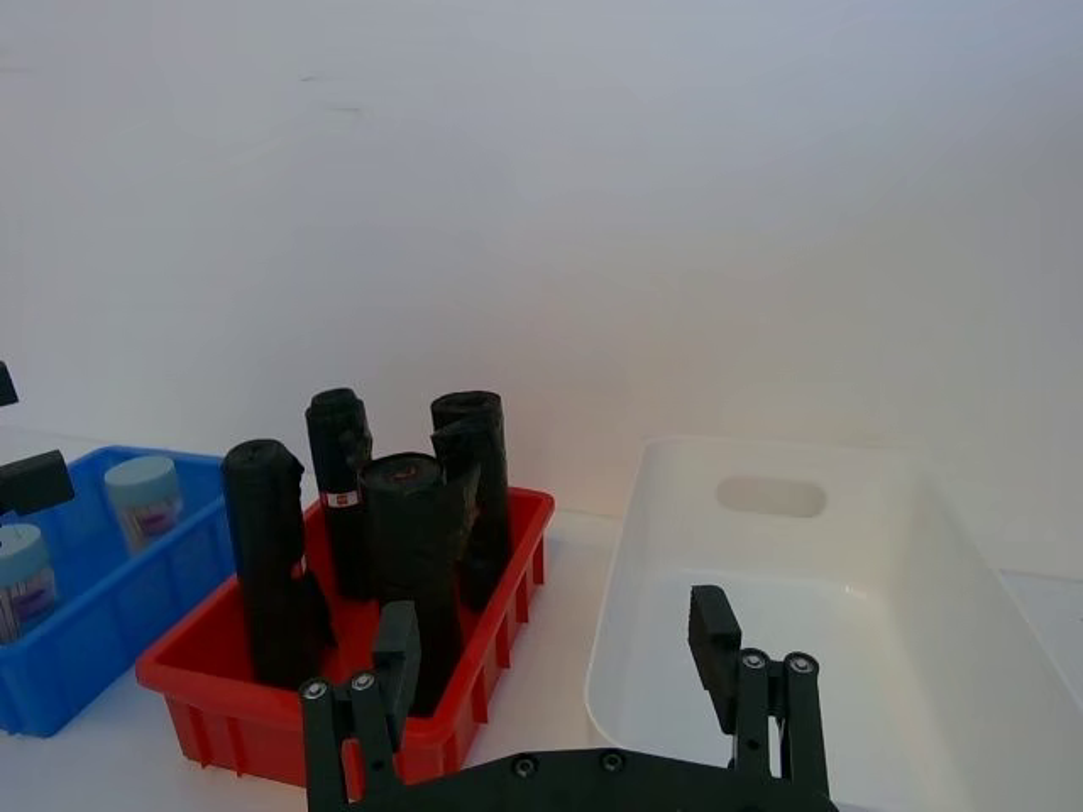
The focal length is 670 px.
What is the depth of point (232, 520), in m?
0.369
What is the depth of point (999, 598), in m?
0.333
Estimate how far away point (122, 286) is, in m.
0.673
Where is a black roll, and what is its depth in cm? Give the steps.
Position in the image: (288, 618)
Edge pixels: (238, 570), (303, 560)
Size in the image = √((303 − 238)² + (570 − 560)²) = 66 px
Actual size ≈ 3.6 cm
Depth = focal length × actual size / size in the image = 670 × 3.6 / 66 = 36.5 cm
